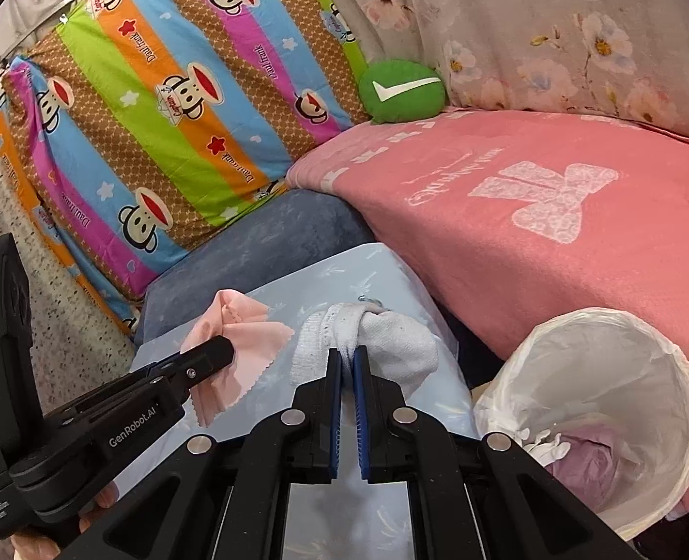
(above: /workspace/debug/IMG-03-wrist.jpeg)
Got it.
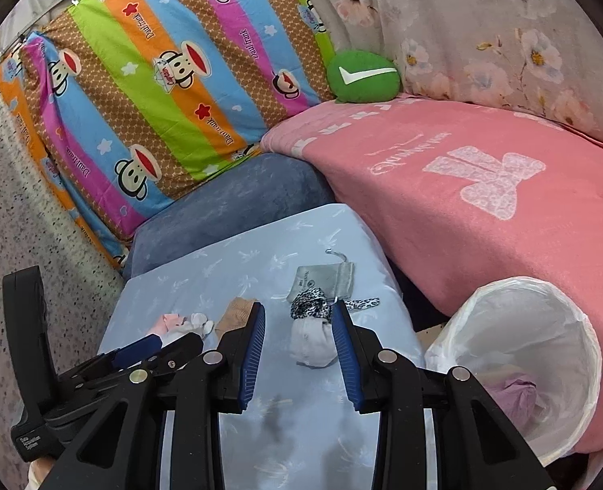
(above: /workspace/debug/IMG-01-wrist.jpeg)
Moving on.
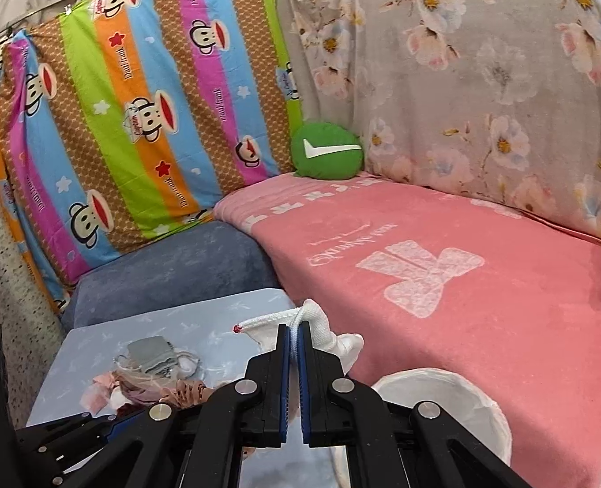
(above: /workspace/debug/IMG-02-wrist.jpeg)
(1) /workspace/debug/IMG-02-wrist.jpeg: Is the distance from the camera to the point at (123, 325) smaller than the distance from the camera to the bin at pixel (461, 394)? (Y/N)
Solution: N
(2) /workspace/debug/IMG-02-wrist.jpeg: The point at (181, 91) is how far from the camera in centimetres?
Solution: approx. 87.5 cm
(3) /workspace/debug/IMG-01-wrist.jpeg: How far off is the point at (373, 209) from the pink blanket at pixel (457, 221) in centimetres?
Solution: approx. 24.1 cm
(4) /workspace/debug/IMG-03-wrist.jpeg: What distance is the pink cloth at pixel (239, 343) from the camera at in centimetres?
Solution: approx. 18.5 cm
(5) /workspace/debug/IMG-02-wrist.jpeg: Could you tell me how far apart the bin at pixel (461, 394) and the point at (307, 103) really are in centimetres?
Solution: approx. 134.2 cm
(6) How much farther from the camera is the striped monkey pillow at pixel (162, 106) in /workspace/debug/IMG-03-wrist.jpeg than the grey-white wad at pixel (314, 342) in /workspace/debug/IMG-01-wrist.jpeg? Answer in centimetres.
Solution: 45.1 cm
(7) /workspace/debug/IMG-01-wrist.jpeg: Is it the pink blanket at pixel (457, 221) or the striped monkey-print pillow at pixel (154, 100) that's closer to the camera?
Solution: the pink blanket
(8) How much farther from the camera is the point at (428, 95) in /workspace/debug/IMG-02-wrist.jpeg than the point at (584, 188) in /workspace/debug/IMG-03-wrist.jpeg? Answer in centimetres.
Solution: 44.7 cm
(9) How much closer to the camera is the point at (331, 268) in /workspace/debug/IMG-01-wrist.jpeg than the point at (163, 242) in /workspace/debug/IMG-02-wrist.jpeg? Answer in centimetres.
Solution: 65.8 cm
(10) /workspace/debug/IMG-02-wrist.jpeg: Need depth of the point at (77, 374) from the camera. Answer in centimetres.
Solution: approx. 42.2 cm
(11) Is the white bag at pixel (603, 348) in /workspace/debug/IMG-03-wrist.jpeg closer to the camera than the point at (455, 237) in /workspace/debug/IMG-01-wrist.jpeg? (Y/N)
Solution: Y
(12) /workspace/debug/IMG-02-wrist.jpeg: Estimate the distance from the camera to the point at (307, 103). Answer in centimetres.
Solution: approx. 125.8 cm
